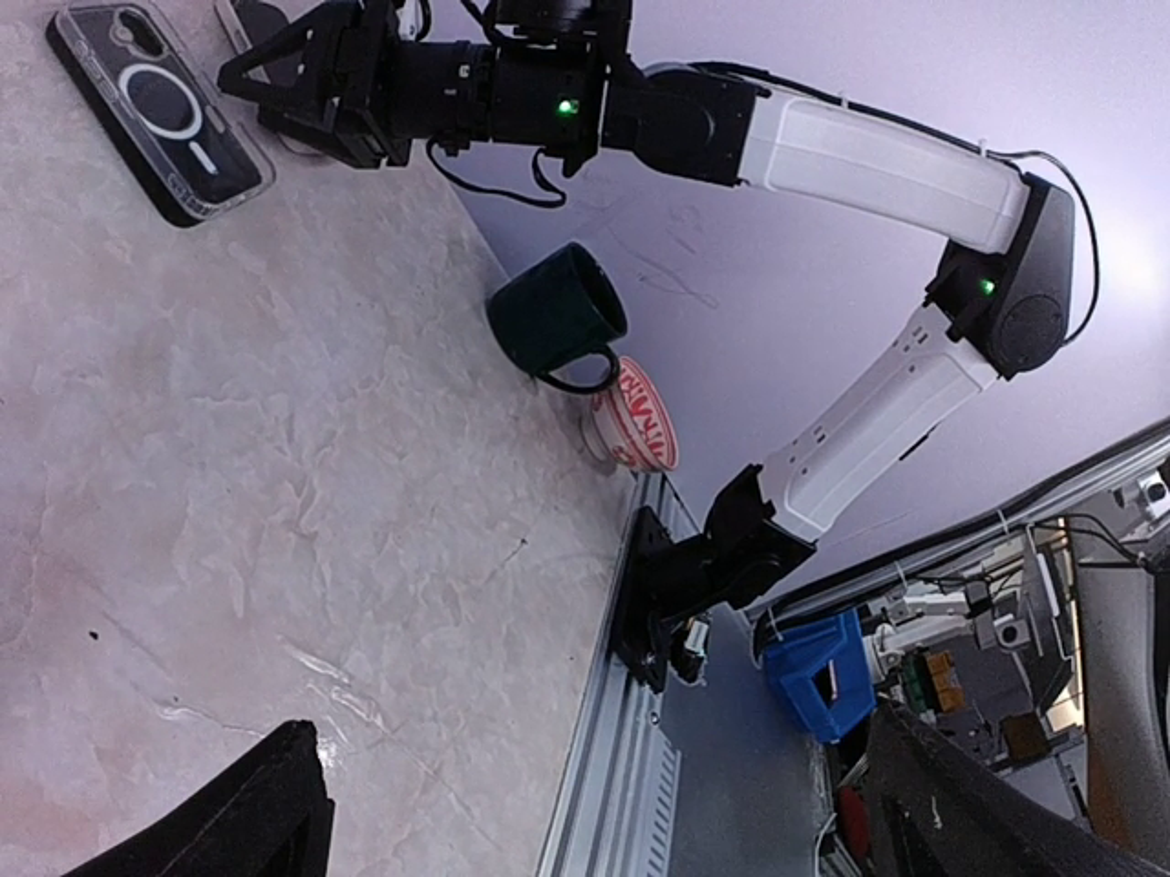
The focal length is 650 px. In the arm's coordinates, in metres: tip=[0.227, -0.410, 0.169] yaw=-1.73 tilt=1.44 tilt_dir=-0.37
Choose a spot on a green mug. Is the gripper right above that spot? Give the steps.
Green mug: at (558, 315)
Going straight down, the gripper lands at: (171, 818)
Error right in the image ≈ 0.112 m
Error up in the image ≈ 0.403 m
Image right, in the arm's axes = (cos(yaw), sin(yaw)) = (cos(-1.73), sin(-1.73)) = (-0.159, -0.987)
Image up, in the arm's axes = (-sin(yaw), cos(yaw)) = (0.987, -0.159)
Move = error right × image right + error up × image up = 0.112 × (-0.159, -0.987) + 0.403 × (0.987, -0.159) = (0.380, -0.175) m
Goal = tip + move = (0.227, -0.410) + (0.380, -0.175) = (0.607, -0.585) m
Distance to move = √(0.380² + (-0.175)²) = 0.418 m
Lined up (within 0.02 m)? 0.418 ≥ 0.02, so no
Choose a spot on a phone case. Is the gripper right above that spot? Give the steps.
Phone case: at (196, 165)
Going straight down, the gripper lands at: (171, 818)
Error right in the image ≈ -0.137 m (measured in the arm's xy plane; from this camera angle, the point appears right of the landing spot)
Error up in the image ≈ 0.248 m
Image right, in the arm's axes = (cos(yaw), sin(yaw)) = (cos(-1.73), sin(-1.73)) = (-0.159, -0.987)
Image up, in the arm's axes = (-sin(yaw), cos(yaw)) = (0.987, -0.159)
Move = error right × image right + error up × image up = -0.137 × (-0.159, -0.987) + 0.248 × (0.987, -0.159) = (0.267, 0.096) m
Goal = tip + move = (0.227, -0.410) + (0.267, 0.096) = (0.494, -0.314) m
Distance to move = √(0.267² + 0.096²) = 0.284 m
Lined up (within 0.02 m)? 0.284 ≥ 0.02, so no
